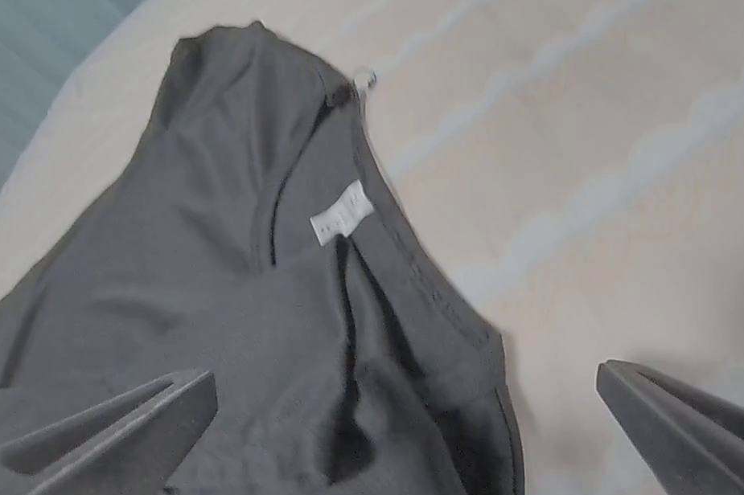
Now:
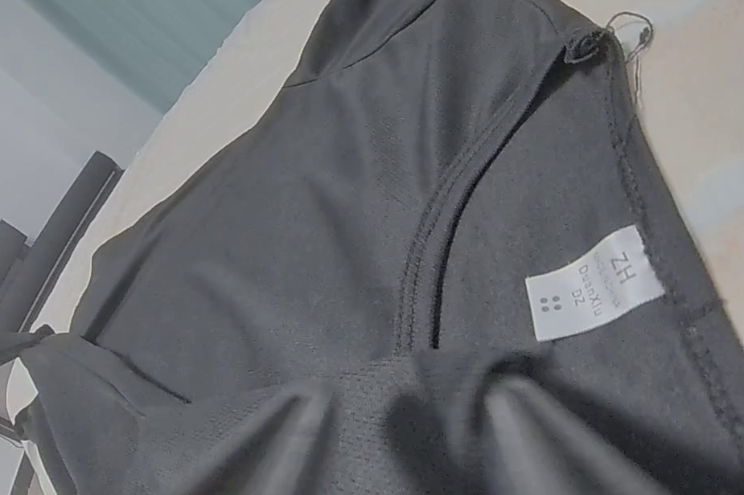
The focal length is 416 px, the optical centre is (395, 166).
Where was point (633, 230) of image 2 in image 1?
[358, 182]
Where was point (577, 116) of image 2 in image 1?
[336, 135]
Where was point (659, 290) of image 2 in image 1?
[371, 207]
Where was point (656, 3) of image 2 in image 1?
[380, 60]
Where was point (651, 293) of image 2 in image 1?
[368, 210]
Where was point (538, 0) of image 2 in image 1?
[315, 63]
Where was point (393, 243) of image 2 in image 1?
[242, 226]
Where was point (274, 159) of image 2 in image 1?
[144, 198]
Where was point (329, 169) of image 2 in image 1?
[190, 195]
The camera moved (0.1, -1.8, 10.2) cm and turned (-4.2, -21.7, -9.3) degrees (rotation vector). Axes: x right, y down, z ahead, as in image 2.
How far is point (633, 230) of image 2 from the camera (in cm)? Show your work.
In image 1: (358, 182)
Lens distortion: too large to triangulate
Estimated depth ≈ 9.1 cm
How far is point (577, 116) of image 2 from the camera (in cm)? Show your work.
In image 1: (336, 135)
Lens distortion: too large to triangulate
Estimated depth ≈ 12.6 cm
